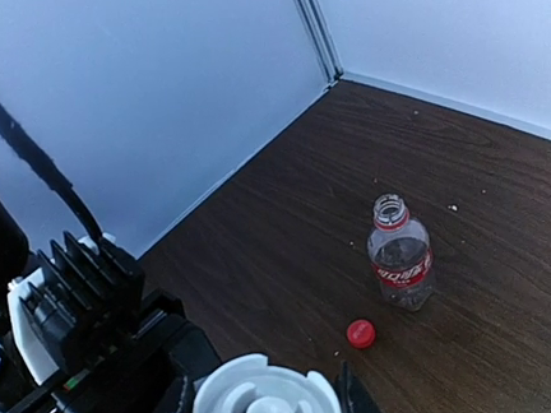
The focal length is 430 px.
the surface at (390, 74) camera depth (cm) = 74.3
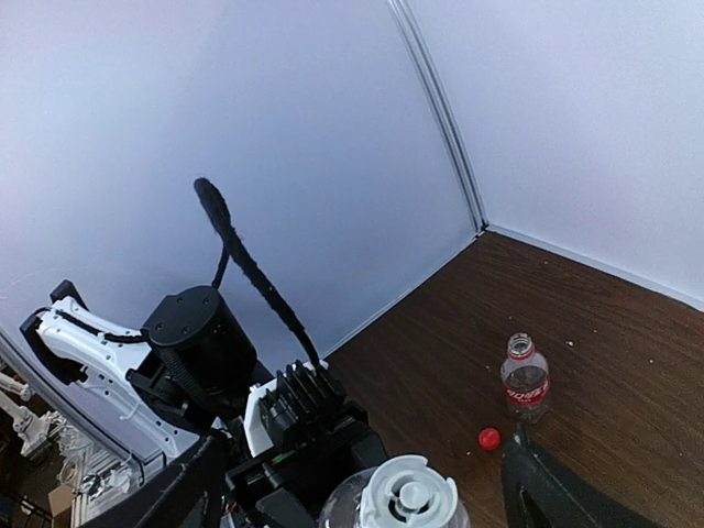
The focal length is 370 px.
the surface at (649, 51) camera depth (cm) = 32.6
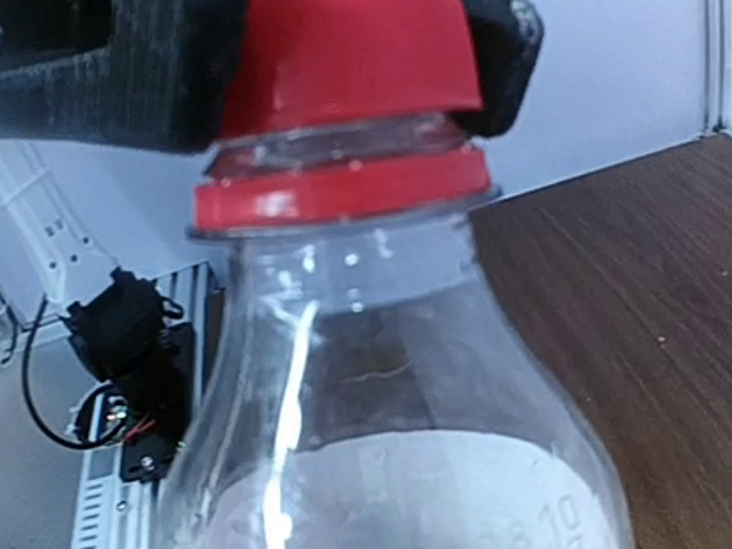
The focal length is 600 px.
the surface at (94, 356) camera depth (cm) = 46.5
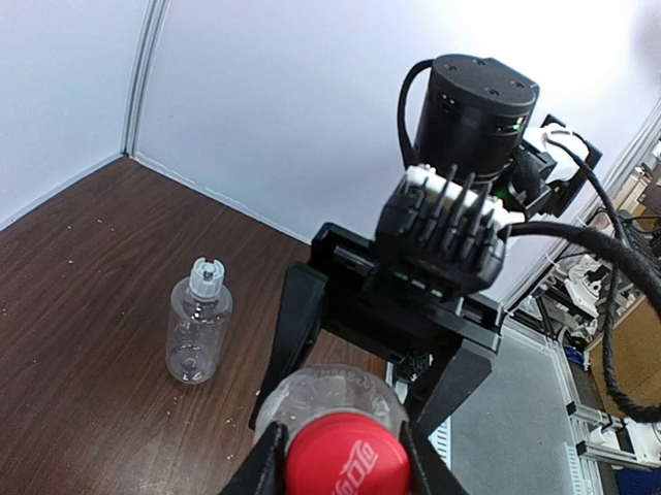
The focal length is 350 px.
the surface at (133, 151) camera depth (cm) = 73.3
